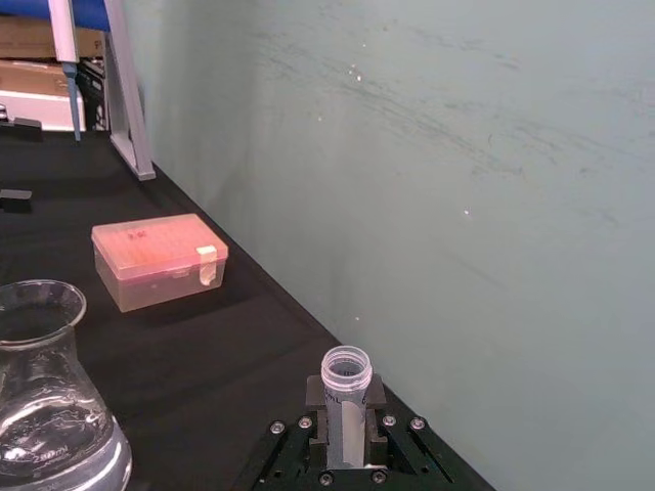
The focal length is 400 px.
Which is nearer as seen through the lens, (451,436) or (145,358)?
(145,358)

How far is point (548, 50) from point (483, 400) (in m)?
0.58

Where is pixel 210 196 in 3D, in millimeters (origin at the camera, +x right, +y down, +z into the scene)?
(-370, -159, 1289)

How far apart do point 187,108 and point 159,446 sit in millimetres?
1178

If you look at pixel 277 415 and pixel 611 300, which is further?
pixel 611 300

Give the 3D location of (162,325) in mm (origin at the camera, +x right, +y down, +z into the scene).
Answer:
(-162, 78, 396)

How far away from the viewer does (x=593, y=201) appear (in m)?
0.54

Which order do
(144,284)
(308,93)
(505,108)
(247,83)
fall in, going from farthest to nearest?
(247,83)
(308,93)
(505,108)
(144,284)

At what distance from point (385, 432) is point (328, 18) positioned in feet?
2.77

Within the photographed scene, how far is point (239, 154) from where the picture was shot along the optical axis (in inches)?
43.84

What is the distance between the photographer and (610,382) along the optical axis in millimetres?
577

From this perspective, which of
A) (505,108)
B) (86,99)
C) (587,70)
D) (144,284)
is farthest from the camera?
(86,99)

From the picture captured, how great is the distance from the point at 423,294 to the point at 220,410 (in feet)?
1.73

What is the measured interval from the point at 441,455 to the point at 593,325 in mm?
578

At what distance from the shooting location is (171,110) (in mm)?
1358

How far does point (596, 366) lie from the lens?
1.926 feet

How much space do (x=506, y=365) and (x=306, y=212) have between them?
53.6 centimetres

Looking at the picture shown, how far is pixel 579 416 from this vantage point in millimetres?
622

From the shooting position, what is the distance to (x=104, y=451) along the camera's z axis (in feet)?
0.78

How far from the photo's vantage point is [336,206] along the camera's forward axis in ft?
2.93

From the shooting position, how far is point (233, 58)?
104.3 centimetres

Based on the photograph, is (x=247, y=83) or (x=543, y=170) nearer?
(x=543, y=170)

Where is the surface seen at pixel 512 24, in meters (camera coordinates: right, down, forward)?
(0.266, -0.318, 0.570)
